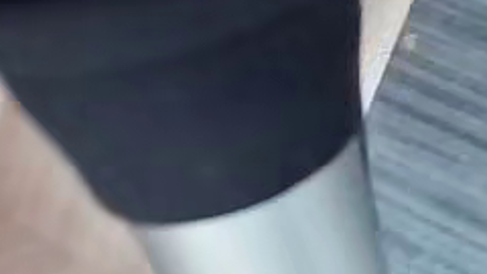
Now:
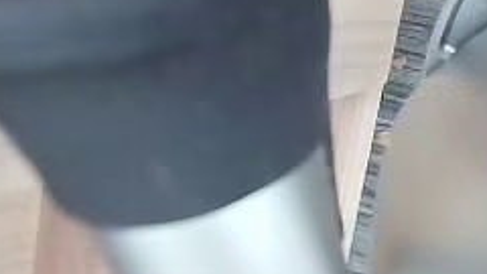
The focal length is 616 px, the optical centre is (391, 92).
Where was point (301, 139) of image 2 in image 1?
on the gripper
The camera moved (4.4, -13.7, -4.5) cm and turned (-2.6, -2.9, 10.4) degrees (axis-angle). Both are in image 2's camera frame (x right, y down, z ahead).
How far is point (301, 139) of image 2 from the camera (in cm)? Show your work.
Match in image 1: it moves with the camera, so can't triangulate
Depth by eye ≈ 6.2 cm
